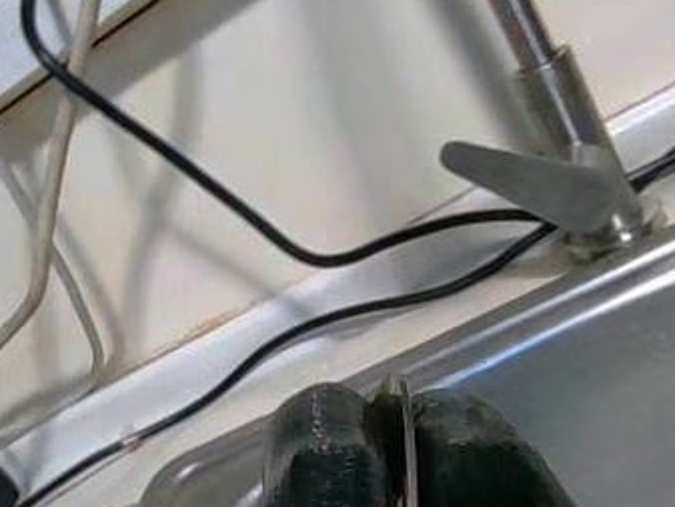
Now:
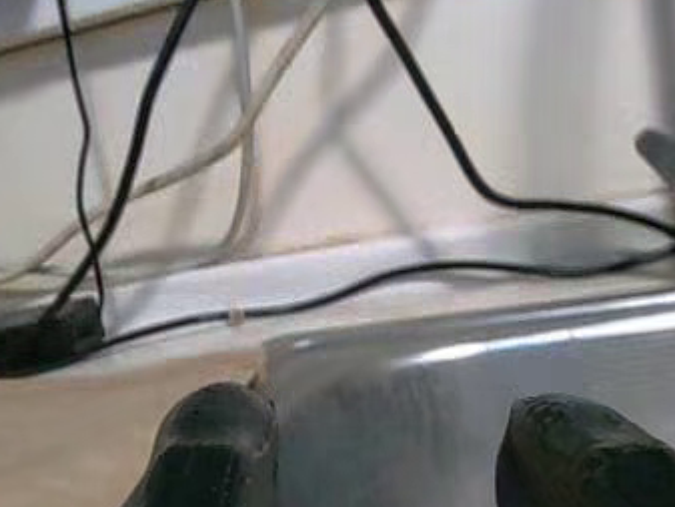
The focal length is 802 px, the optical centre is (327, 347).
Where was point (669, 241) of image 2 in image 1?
[536, 225]
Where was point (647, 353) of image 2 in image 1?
[540, 373]
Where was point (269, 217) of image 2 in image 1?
[130, 325]
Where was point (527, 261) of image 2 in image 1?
[400, 292]
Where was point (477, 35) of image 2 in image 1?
[258, 76]
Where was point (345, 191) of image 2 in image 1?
[194, 276]
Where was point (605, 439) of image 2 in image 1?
on the gripper
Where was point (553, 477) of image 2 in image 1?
on the gripper
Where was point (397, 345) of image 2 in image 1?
hidden
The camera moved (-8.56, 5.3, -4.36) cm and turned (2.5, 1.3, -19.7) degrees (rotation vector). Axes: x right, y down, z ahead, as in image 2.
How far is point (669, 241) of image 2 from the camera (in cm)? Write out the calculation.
Same point in image 1: (536, 225)
Lens distortion: small
Without the rotation = (536, 225) rotated by (-2.5, -1.3, 19.7) degrees = (539, 334)
Disparity in x = 539 - 669 = -130 px
Pixels from centre = 539 - 327 = 212 px
Depth = (focal length × move right - pixels from centre × move ahead) / disparity = (802 × (-8.56) - 212 × (-4.36)) / (-130) = (-6865.12 - (-924.32)) / (-130) = -5940.8 / (-130) = 45.7 cm
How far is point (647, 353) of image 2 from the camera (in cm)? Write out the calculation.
Same point in image 1: (540, 373)
Lens distortion: small
Without the rotation = (540, 373) rotated by (-2.5, -1.3, 19.7) degrees = (495, 474)
Disparity in x = 495 - 647 = -152 px
Pixels from centre = 495 - 327 = 168 px
Depth = (focal length × move right - pixels from centre × move ahead) / disparity = (802 × (-8.56) - 168 × (-4.36)) / (-152) = (-6865.12 - (-732.48)) / (-152) = -6132.64 / (-152) = 40.3 cm
